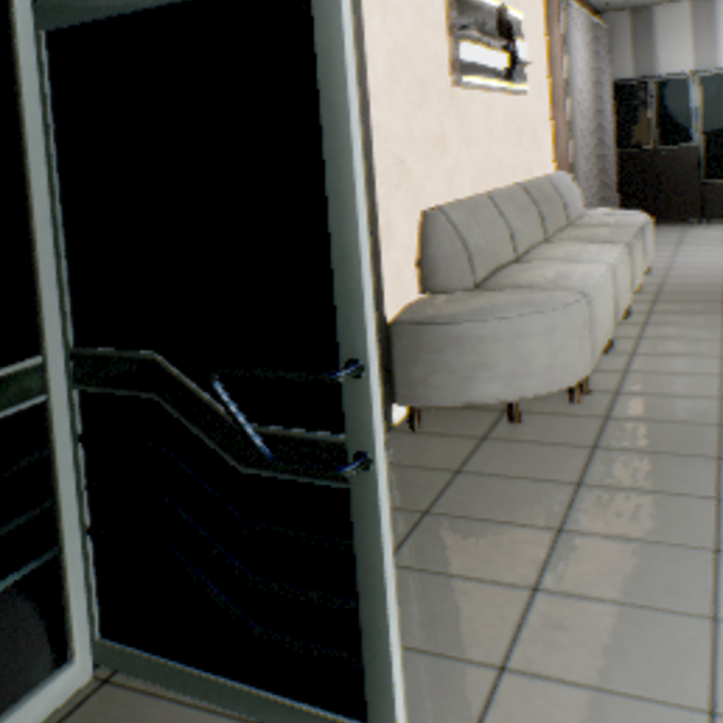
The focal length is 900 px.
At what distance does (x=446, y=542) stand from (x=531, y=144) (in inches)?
240

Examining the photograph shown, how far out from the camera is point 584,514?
12.7 ft

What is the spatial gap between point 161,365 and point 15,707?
972mm

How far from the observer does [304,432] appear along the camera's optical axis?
2258 mm

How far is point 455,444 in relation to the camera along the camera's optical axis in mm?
4720

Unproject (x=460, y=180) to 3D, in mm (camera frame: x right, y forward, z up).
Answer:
(654, 6458, 1309)

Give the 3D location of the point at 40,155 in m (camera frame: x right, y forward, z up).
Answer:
(-0.90, 2.34, 0.58)

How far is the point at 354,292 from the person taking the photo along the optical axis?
2.11 metres

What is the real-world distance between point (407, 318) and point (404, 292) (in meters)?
0.50

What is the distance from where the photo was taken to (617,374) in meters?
5.95

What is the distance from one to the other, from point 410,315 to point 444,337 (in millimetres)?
204

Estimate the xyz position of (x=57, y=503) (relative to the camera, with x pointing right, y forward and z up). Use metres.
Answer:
(-0.87, 2.53, -0.39)

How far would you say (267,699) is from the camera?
8.17 feet

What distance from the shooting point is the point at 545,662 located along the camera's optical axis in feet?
9.34

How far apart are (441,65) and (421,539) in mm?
3552

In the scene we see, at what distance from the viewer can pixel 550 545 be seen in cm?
360

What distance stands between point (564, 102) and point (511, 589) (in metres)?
8.65

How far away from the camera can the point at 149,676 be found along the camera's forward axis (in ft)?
8.74

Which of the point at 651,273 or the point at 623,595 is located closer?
the point at 623,595
